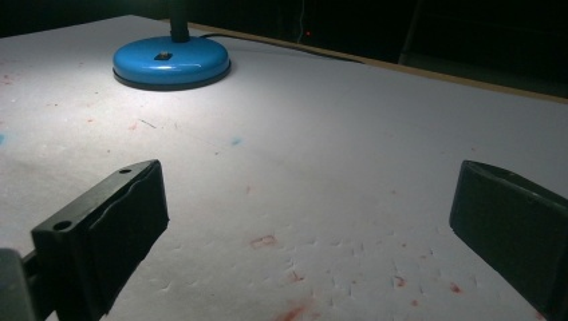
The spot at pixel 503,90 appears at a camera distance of 0.39 m.
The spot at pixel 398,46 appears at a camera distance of 1.27 m.
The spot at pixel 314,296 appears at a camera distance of 0.14 m.
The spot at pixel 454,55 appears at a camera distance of 1.24 m.
